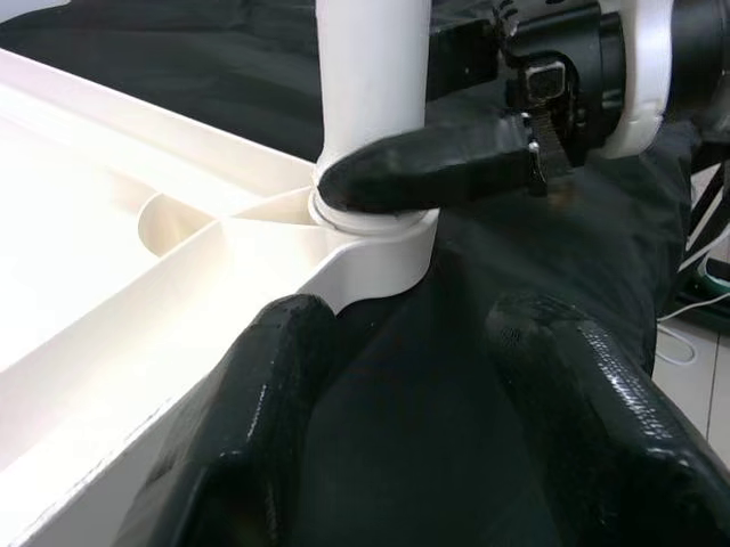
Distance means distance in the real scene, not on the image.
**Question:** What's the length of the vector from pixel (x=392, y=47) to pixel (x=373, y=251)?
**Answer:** ~7.3 cm

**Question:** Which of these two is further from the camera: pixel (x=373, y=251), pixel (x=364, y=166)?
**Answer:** Farther: pixel (x=373, y=251)

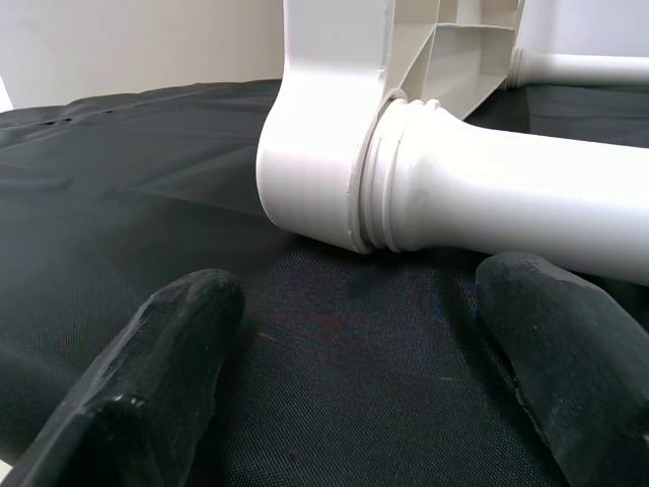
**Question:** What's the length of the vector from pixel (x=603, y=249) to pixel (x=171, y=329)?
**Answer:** ~9.7 cm

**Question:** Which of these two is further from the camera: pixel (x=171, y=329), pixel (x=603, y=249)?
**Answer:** Farther: pixel (x=603, y=249)

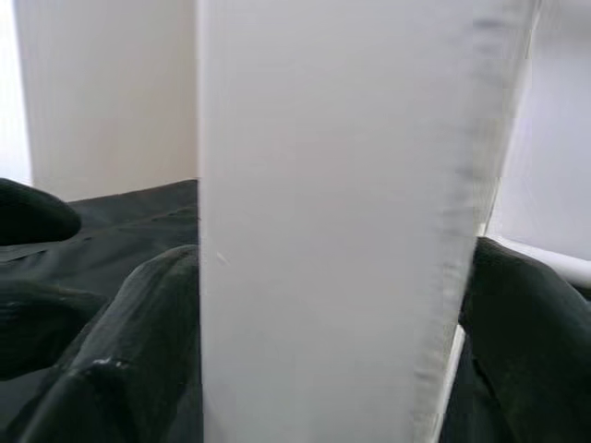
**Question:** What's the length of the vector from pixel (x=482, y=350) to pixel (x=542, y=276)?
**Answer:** ~2.0 cm

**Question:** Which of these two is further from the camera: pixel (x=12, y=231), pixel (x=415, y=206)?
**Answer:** Farther: pixel (x=12, y=231)

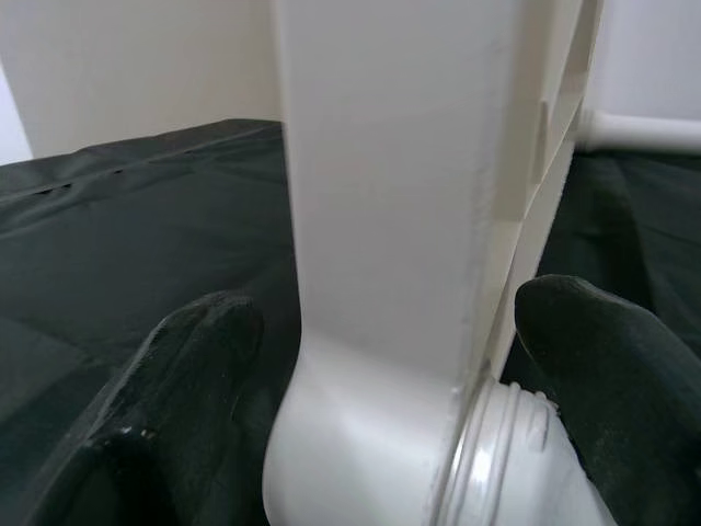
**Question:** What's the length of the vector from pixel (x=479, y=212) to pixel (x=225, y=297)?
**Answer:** ~5.2 cm

